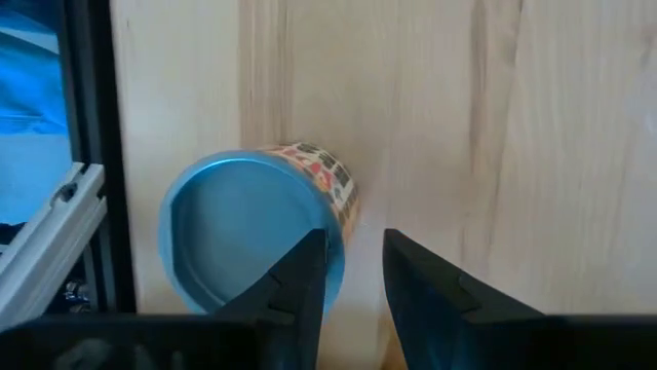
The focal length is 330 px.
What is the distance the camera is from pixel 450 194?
0.15m

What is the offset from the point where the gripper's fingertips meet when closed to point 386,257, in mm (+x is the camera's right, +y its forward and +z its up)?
(8, -7, -4)

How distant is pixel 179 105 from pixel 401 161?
0.373ft

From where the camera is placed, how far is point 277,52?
0.15 m

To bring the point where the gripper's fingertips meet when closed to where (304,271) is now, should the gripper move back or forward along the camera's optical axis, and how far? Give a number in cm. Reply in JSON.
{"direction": "back", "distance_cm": 3.9}

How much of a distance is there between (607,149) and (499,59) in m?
0.06

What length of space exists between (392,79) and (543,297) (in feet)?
0.39

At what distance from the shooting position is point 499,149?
140 millimetres

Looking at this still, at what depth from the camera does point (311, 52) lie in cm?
14.9

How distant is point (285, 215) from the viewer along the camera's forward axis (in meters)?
0.10

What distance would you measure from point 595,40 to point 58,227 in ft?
0.81

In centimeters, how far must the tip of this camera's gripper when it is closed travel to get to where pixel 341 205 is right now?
1.3

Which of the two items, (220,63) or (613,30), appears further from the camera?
(220,63)

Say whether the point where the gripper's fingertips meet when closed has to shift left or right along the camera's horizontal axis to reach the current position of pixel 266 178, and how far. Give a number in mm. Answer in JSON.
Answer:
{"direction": "left", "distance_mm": 29}

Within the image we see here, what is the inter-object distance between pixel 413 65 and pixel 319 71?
4.1cm

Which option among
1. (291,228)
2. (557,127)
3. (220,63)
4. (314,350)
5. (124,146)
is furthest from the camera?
(124,146)

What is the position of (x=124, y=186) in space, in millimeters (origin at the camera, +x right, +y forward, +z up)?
(-113, 184, -2)

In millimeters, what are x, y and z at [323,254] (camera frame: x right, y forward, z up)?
(-1, 83, -18)

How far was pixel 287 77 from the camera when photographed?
0.502 feet

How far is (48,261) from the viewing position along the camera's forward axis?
152 mm

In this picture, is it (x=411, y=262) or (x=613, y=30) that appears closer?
(x=411, y=262)

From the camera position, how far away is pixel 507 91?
0.14 meters

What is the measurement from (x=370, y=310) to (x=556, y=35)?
0.14 metres

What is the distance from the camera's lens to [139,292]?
194 mm

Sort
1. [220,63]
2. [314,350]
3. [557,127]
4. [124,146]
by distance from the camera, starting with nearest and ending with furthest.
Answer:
[314,350]
[557,127]
[220,63]
[124,146]

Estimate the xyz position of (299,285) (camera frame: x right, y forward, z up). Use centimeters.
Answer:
(-0.5, 6.4, -2.0)

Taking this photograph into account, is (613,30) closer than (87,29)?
Yes
